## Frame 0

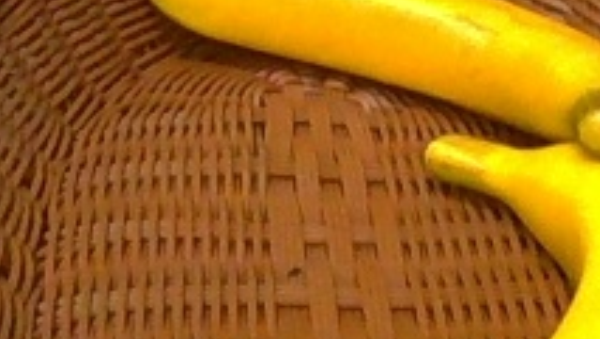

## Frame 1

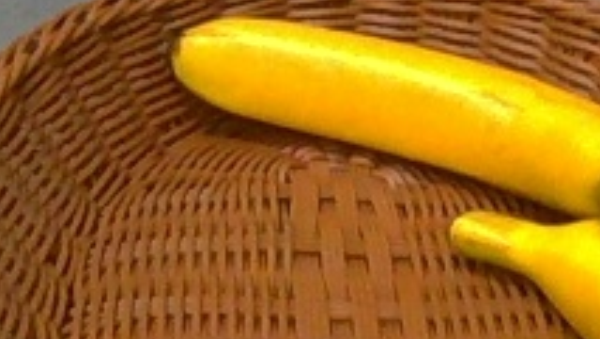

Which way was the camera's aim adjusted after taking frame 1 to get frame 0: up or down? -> Down
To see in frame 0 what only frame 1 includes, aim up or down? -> Up
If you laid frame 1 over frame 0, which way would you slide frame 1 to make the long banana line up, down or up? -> Up
